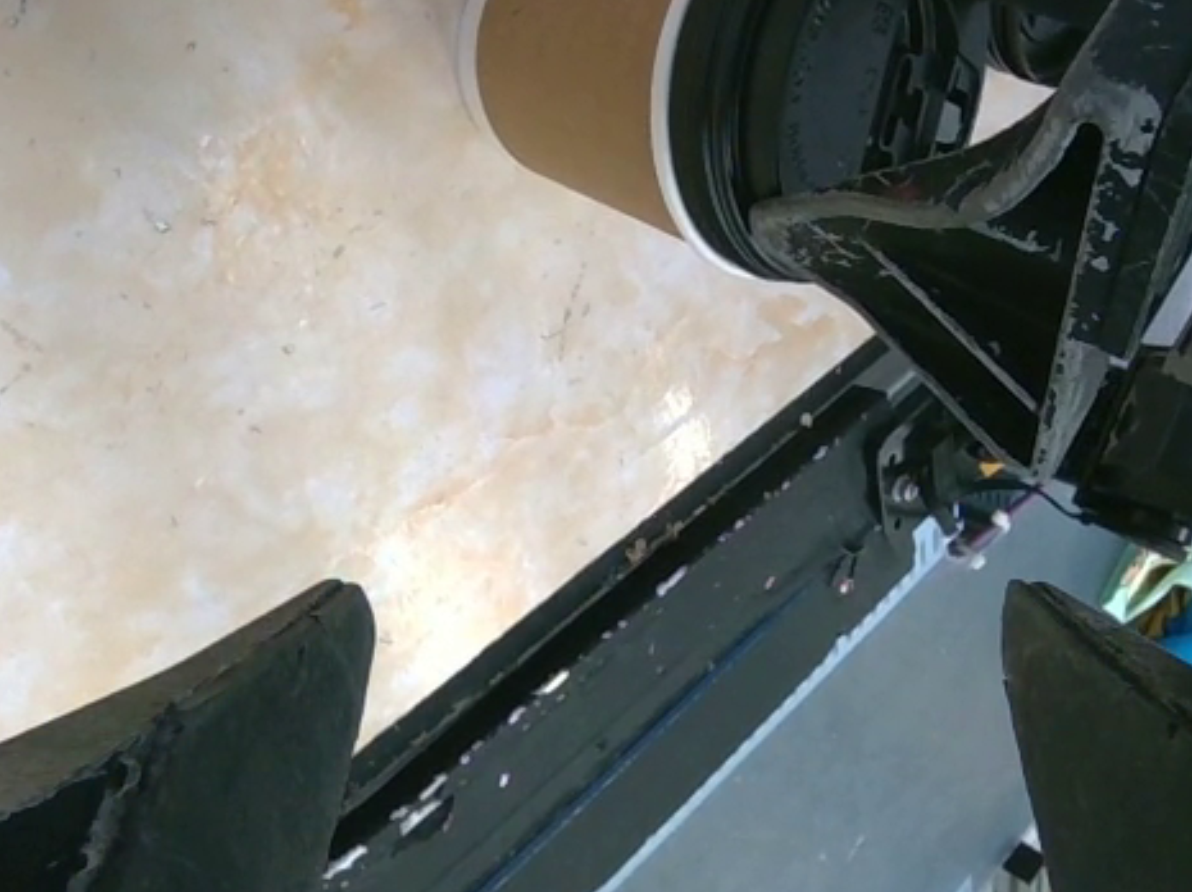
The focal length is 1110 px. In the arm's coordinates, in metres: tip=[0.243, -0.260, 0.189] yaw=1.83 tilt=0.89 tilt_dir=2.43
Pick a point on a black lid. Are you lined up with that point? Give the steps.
Black lid: at (834, 39)
Going straight down, the gripper lands at: (153, 335)
Offset right in the picture: about 0.104 m
Offset up in the picture: about 0.067 m
Picture right, in the arm's axes = (cos(yaw), sin(yaw)) = (cos(1.83), sin(1.83)) = (-0.256, 0.967)
Picture up, in the arm's axes = (-sin(yaw), cos(yaw)) = (-0.967, -0.256)
Move = offset right * picture right + offset up * picture up = 0.104 * (-0.256, 0.967) + 0.067 * (-0.967, -0.256) = (-0.091, 0.083) m
Target = tip + move = (0.243, -0.260) + (-0.091, 0.083) = (0.152, -0.177) m
Length of the move = sqrt((-0.091)^2 + 0.083^2) = 0.123 m
Lined up (within 0.02 m)? 0.123 >= 0.02, so no
